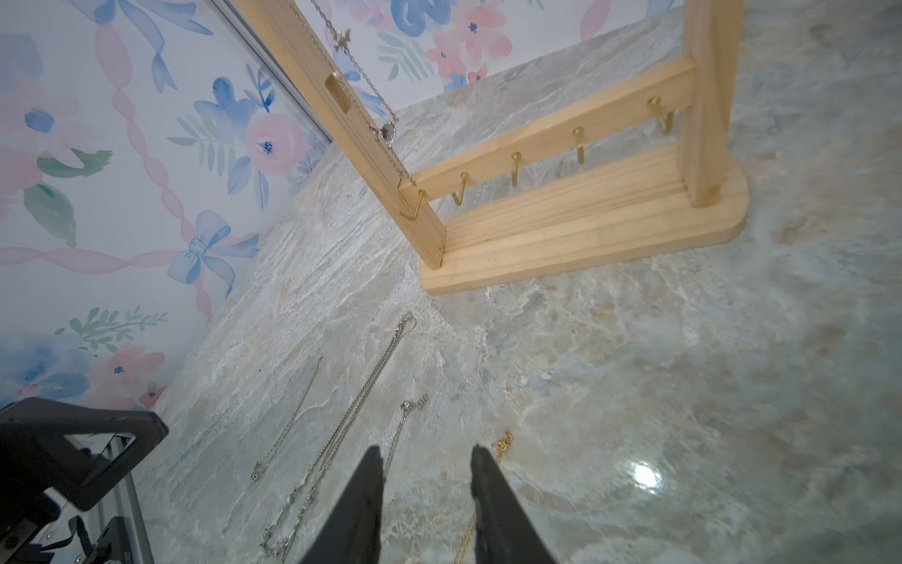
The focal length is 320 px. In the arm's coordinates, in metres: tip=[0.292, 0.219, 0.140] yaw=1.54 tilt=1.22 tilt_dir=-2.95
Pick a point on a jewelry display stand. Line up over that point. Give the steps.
Jewelry display stand: at (659, 202)
Spot straight below the gripper: (550, 512)
Gap right in the image ≈ 0.123 m
Gap up in the image ≈ 0.167 m
Image right, in the arm's axes = (cos(yaw), sin(yaw)) = (cos(1.54), sin(1.54)) = (0.031, 1.000)
Image up, in the arm's axes = (-sin(yaw), cos(yaw)) = (-1.000, 0.031)
Move = gap right · image right + gap up · image up = 0.123 · (0.031, 1.000) + 0.167 · (-1.000, 0.031) = (-0.163, 0.128) m
Goal = tip + move = (0.292, 0.219) + (-0.163, 0.128) = (0.129, 0.347) m
Length of the move = √((-0.163)² + 0.128²) = 0.207 m
Lined up before moving (within 0.02 m)? 0.207 ≥ 0.02, so no
